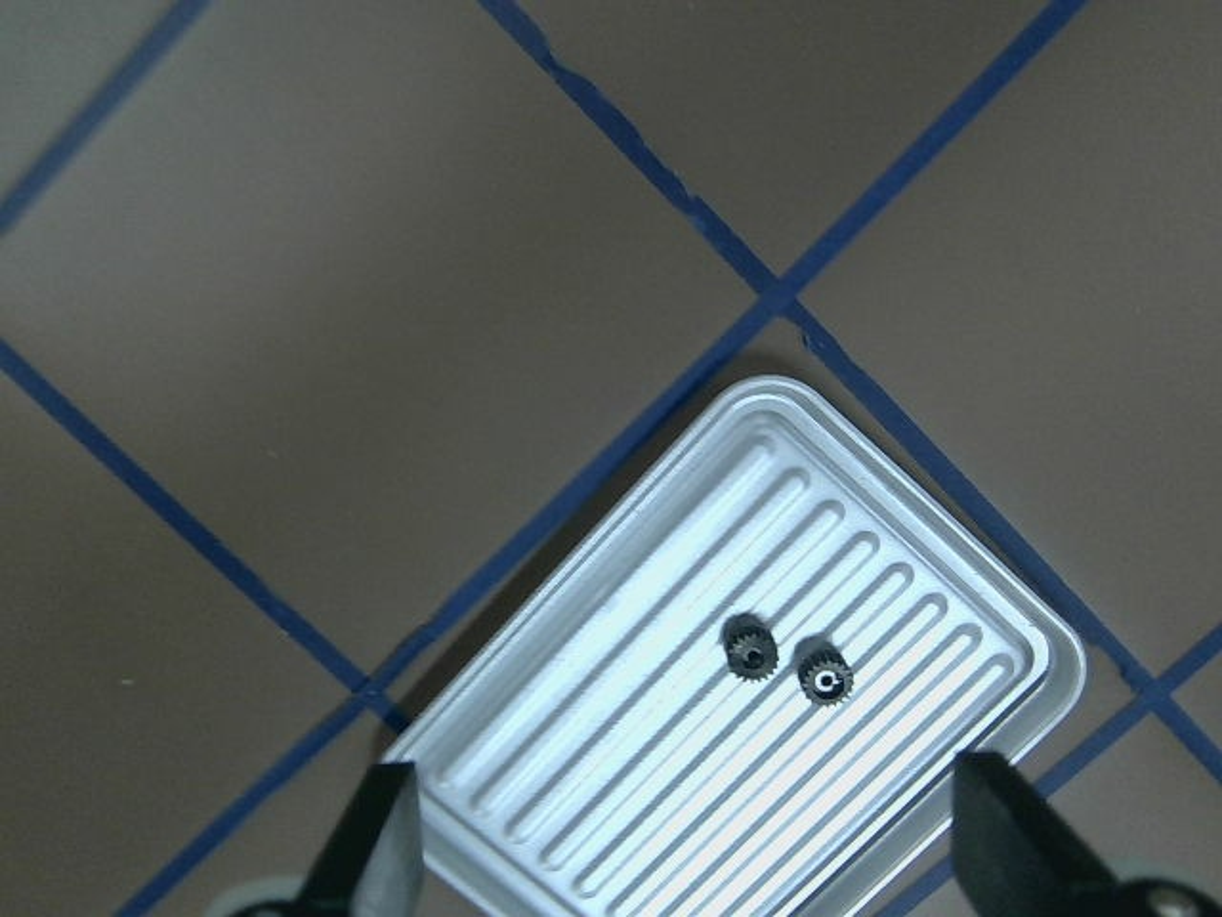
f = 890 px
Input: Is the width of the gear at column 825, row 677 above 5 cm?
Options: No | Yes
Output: No
